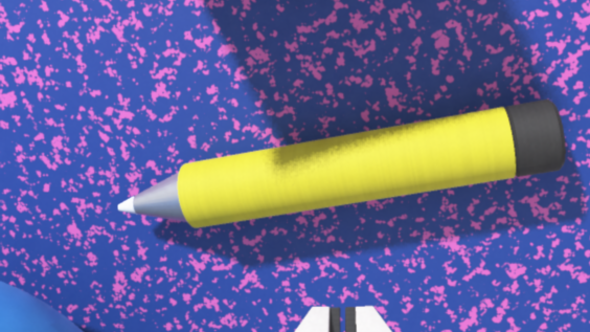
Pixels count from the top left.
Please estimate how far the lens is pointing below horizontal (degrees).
about 72 deg

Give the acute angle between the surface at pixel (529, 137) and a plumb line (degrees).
about 74 deg

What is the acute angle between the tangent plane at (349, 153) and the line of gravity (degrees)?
about 50 deg

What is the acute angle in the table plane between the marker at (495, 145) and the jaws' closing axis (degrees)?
about 11 deg

